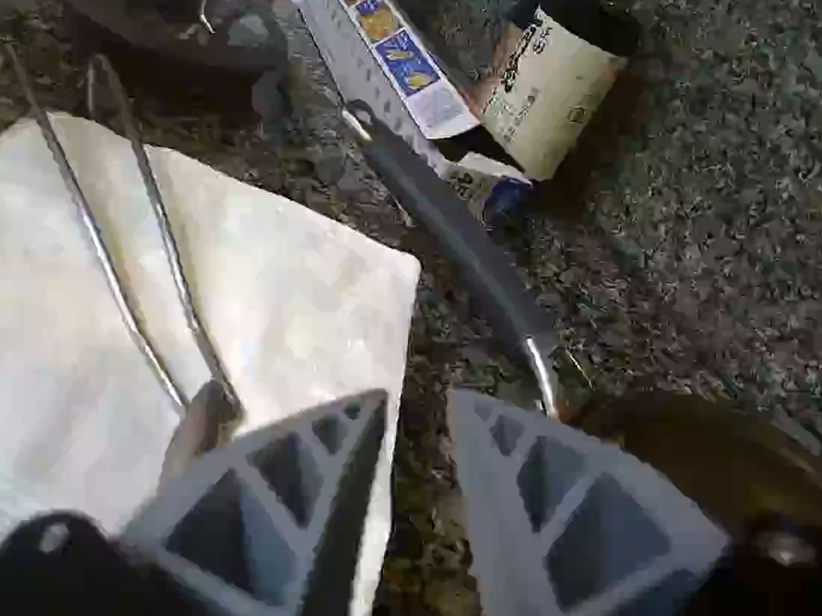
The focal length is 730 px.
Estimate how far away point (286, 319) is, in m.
0.248
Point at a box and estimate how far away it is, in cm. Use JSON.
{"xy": [382, 64], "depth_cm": 47.6}
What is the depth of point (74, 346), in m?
0.202
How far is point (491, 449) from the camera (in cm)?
10.0
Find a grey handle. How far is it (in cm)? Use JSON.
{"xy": [522, 324], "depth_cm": 31.1}
